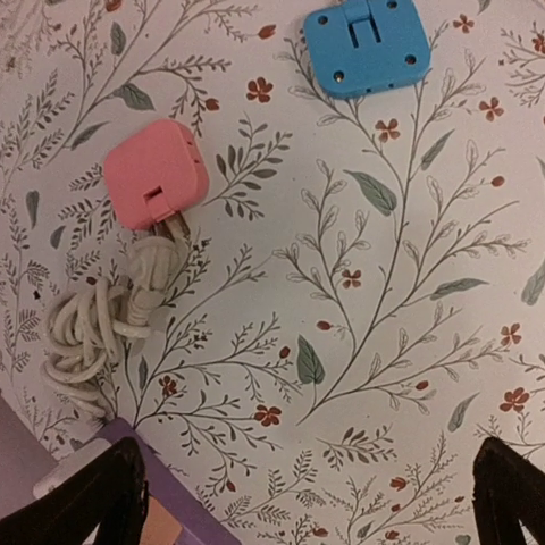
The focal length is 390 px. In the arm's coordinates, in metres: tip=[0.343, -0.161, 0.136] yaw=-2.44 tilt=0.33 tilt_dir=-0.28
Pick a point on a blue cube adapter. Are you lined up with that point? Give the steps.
Blue cube adapter: at (366, 45)
Where the gripper would land: (352, 319)
Error right in the image ≈ 0.008 m
Error up in the image ≈ 0.155 m
Image right, in the arm's axes = (cos(yaw), sin(yaw)) = (cos(-2.44), sin(-2.44)) = (-0.764, -0.645)
Image up, in the arm's axes = (-sin(yaw), cos(yaw)) = (0.645, -0.764)
Move = error right × image right + error up × image up = 0.008 × (-0.764, -0.645) + 0.155 × (0.645, -0.764) = (0.094, -0.124) m
Goal = tip + move = (0.343, -0.161) + (0.094, -0.124) = (0.437, -0.285) m
Length of the move = √(0.094² + (-0.124)²) = 0.156 m
Lined up (within 0.02 m)? 0.156 ≥ 0.02, so no
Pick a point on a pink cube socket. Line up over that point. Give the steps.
Pink cube socket: at (154, 176)
Where the gripper would land: (352, 319)
Error right in the image ≈ -0.118 m
Error up in the image ≈ 0.085 m
Image right, in the arm's axes = (cos(yaw), sin(yaw)) = (cos(-2.44), sin(-2.44)) = (-0.764, -0.645)
Image up, in the arm's axes = (-sin(yaw), cos(yaw)) = (0.645, -0.764)
Move = error right × image right + error up × image up = -0.118 × (-0.764, -0.645) + 0.085 × (0.645, -0.764) = (0.145, 0.011) m
Goal = tip + move = (0.343, -0.161) + (0.145, 0.011) = (0.488, -0.150) m
Length of the move = √(0.145² + 0.011²) = 0.145 m
Lined up already (within 0.02 m)? 0.145 ≥ 0.02, so no
